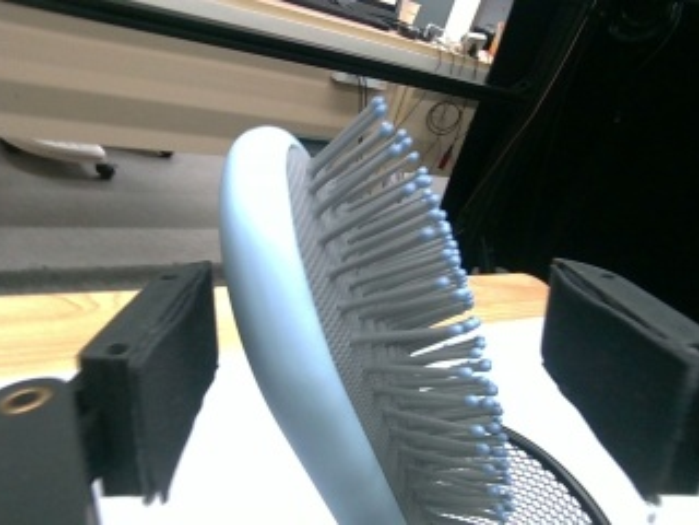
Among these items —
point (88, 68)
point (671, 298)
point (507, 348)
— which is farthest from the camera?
point (671, 298)

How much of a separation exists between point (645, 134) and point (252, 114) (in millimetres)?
1025

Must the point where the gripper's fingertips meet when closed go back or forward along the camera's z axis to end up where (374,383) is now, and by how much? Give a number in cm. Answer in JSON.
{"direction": "back", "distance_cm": 4.3}

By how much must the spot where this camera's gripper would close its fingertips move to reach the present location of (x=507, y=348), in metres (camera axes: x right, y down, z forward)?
(0.131, 0.067, 0.302)

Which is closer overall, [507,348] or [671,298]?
[507,348]

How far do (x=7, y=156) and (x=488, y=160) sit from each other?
1618 millimetres

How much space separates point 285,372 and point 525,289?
0.531 meters

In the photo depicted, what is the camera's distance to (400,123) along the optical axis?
1.531 meters

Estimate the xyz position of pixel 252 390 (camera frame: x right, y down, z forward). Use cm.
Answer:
(-6.1, 8.0, 29.5)

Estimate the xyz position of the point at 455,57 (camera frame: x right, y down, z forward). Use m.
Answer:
(0.323, -0.626, 1.459)

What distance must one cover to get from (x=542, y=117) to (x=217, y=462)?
1272 mm

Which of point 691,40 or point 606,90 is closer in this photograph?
point 691,40

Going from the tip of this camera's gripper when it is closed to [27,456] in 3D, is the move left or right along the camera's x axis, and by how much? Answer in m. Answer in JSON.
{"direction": "left", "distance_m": 0.040}

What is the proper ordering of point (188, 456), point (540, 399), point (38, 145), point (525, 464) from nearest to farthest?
point (525, 464) < point (188, 456) < point (540, 399) < point (38, 145)

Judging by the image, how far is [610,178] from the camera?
1292 millimetres

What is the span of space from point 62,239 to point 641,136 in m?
1.592

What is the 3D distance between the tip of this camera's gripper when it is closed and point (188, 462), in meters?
0.183

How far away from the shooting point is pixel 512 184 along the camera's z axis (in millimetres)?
1353

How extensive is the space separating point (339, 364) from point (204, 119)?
1.320 metres

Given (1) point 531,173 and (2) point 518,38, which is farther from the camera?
(1) point 531,173

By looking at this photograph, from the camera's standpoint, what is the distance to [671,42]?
114.9 centimetres

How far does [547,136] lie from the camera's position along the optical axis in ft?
4.283

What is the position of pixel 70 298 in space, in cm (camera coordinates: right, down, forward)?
(-20.4, 2.6, 33.9)

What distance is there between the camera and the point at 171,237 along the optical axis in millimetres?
1506

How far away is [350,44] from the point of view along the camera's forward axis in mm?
1271

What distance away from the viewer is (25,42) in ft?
3.248

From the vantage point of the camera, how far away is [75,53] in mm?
1043
